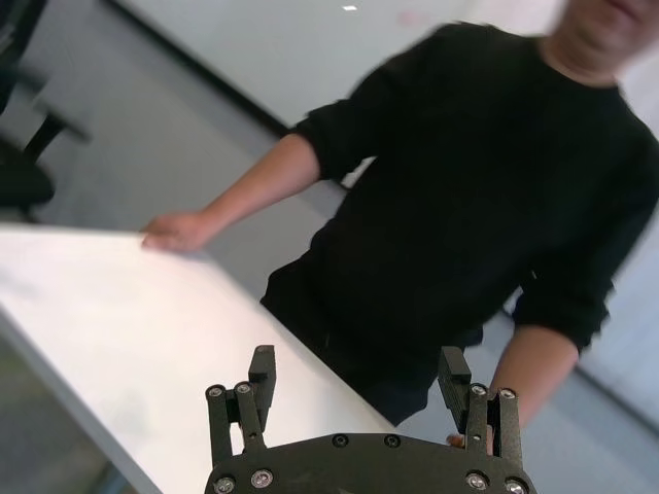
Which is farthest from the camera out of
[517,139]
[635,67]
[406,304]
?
[635,67]

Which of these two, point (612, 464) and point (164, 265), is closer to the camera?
point (164, 265)

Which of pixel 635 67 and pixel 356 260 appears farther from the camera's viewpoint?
pixel 635 67

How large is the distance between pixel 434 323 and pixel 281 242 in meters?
0.882

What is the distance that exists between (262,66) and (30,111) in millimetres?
1145

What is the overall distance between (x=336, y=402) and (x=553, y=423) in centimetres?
96.6

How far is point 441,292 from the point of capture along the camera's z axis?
64.3 centimetres

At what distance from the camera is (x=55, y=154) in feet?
5.923

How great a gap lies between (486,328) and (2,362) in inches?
57.50

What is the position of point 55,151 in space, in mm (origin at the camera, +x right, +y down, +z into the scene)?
(-1232, -438, 1805)

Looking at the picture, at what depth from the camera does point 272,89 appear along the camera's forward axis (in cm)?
146.7

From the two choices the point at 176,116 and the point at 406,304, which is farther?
the point at 176,116

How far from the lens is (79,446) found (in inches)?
44.18

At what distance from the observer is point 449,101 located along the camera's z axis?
2.047ft

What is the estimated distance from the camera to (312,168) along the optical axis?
0.715m

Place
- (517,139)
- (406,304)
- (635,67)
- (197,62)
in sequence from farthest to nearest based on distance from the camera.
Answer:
(197,62)
(635,67)
(406,304)
(517,139)

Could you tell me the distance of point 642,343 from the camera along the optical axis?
3.680 ft

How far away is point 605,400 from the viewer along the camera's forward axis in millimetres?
1162

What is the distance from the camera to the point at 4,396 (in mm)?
1104

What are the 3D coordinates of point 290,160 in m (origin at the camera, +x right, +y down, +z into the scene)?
(-0.066, -0.154, 0.699)

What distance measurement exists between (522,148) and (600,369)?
909 millimetres

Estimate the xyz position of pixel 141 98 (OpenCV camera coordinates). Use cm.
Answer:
(-76.9, -61.8, 164.9)

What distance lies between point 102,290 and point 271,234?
103.9 centimetres
